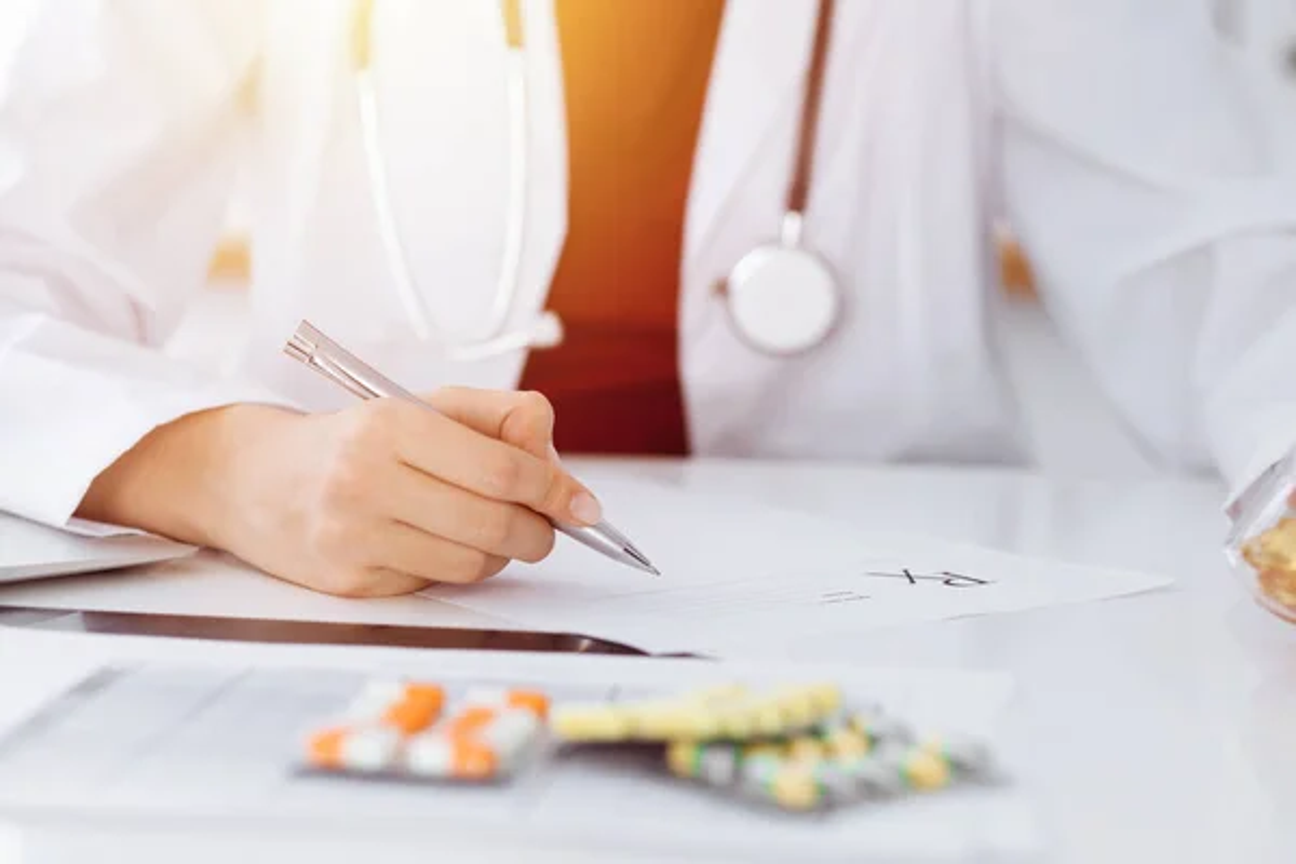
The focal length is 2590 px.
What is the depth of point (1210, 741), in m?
0.66
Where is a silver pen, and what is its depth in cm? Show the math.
Position in the image: (387, 387)
Opposite edges: (292, 335), (659, 573)
Size in the image = √((659 − 292)² + (573 − 335)²) = 437 px
Actual size ≈ 13.2 cm
Distance = focal length × actual size ÷ size in the image = 2590 × 13.2 ÷ 437 = 78.2 cm
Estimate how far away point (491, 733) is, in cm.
59.8
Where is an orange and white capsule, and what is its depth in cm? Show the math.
Position in the image: (450, 757)
Opposite edges: (405, 752), (504, 767)
Size in the image = √((504 − 405)² + (767 − 752)²) = 100 px
Actual size ≈ 2.3 cm
Distance = focal length × actual size ÷ size in the image = 2590 × 2.3 ÷ 100 = 59.6 cm
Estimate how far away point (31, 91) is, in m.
0.98
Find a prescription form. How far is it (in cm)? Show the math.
Position in the image: (767, 582)
Opposite edges: (430, 588), (1169, 582)
Size in the image = √((1169 − 430)² + (588 − 582)²) = 739 px
Actual size ≈ 22.7 cm
Distance = focal length × actual size ÷ size in the image = 2590 × 22.7 ÷ 739 = 79.6 cm
